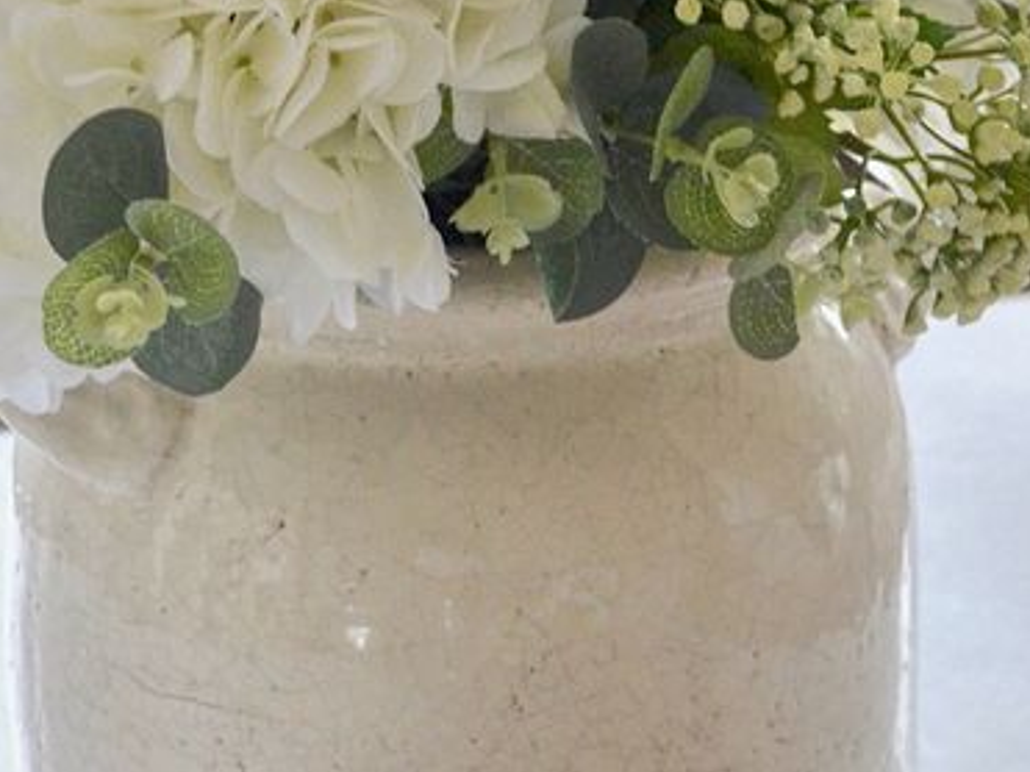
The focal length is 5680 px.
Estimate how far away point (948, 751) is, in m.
1.341
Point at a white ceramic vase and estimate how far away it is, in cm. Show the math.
Position in the image: (476, 670)
Endpoints: (18, 720), (909, 620)
Apparent size = √((909 − 18)² + (720 − 620)²) = 897 px
Real size ≈ 18.6 cm
Depth = focal length × real size ÷ apparent size = 5680 × 18.6 ÷ 897 = 117.8 cm
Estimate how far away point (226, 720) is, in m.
1.175
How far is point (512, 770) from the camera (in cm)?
117.0
